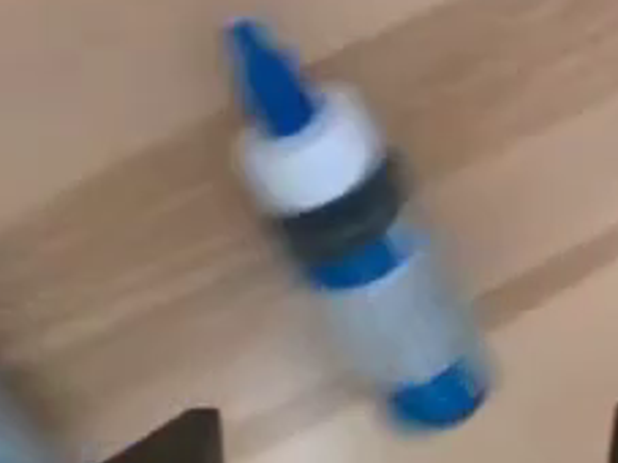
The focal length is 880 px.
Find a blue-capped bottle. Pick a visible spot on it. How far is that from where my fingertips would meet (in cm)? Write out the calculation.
Where the fingertips would meet: pixel (430, 440), depth ≈ 11.0 cm
Blue-capped bottle: pixel (317, 156), depth ≈ 18.3 cm
Forward = object depth - fingertip depth = 18.3 - 11.0 = 7.3 cm
Right of the fingertips ≈ -1.7 cm
Down from the fingertips ≈ -4.6 cm
Distance = √(forward² + right² + down²) = √(7.3² + (-1.7)² + (-4.6)²) = 8.8 cm
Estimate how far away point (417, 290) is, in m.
0.209
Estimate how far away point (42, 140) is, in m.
0.189
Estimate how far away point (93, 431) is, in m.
0.237
